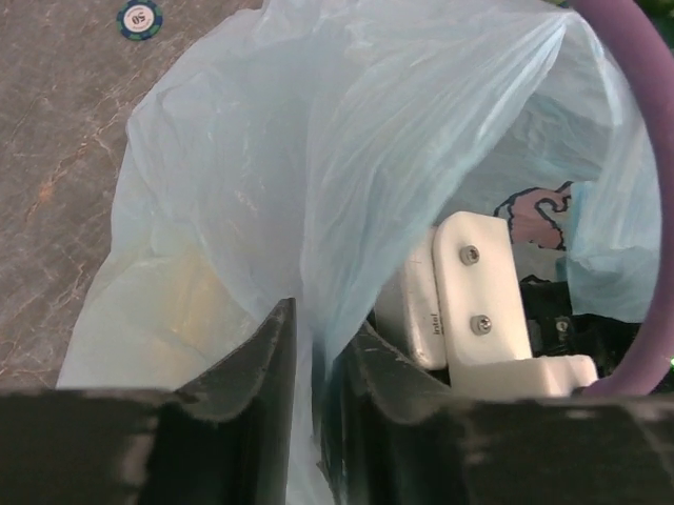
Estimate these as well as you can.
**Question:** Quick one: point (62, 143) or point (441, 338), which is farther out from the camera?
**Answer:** point (62, 143)

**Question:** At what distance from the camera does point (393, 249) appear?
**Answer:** 112 millimetres

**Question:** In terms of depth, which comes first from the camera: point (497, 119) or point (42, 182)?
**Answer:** point (497, 119)

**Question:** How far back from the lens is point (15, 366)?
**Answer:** 346 millimetres

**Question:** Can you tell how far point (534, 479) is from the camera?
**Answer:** 30 millimetres

